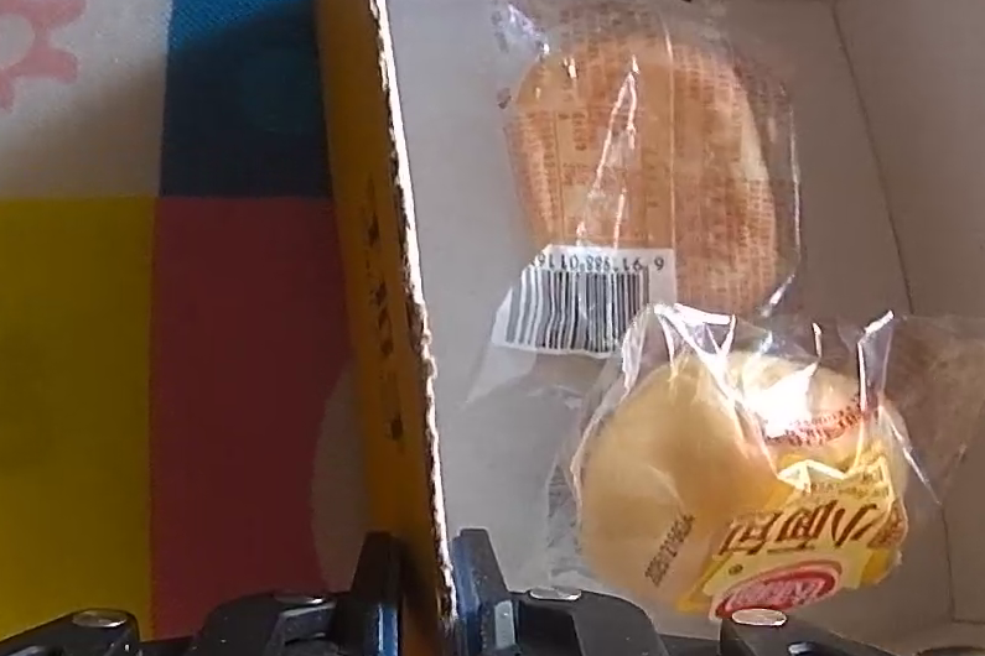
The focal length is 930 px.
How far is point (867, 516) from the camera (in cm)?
15.6
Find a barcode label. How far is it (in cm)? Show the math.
Pixel: (576, 301)
Opposite edges: (506, 298), (649, 303)
Size in pixels = √((649 - 506)² + (303 - 298)²) = 143 px
Real size ≈ 2.7 cm
Distance = focal length · real size / size in pixels = 930 · 2.7 / 143 = 17.6 cm
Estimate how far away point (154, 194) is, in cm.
20.0
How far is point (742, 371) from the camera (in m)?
0.162
